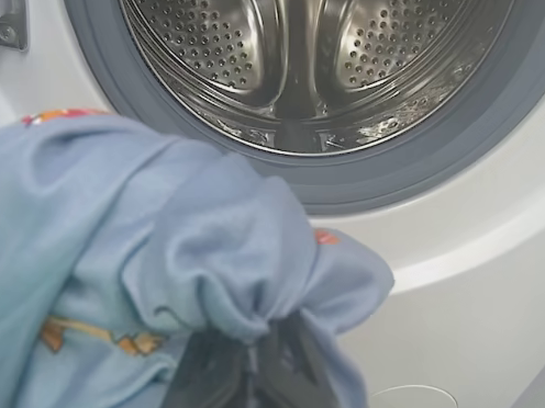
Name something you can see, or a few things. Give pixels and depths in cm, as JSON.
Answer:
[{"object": "gasket", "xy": [354, 185], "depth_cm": 41.2}]

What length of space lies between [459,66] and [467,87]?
1.6 centimetres

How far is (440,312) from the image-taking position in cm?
46.6

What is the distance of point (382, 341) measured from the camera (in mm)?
485

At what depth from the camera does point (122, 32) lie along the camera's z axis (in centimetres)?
33.5

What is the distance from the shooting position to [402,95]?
407 mm

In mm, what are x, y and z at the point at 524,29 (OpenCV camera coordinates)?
(164, -114, 353)

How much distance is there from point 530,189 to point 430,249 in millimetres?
88

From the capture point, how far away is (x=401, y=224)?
43.2cm

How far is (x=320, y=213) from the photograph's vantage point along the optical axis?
426 mm

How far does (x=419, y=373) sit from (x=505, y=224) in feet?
0.576

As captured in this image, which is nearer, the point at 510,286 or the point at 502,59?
the point at 502,59

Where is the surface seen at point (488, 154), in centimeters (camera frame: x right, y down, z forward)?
(15.7, -3.6, 39.7)

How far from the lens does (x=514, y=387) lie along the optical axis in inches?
20.87

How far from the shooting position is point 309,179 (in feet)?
1.359

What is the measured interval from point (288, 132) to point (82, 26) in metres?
0.170
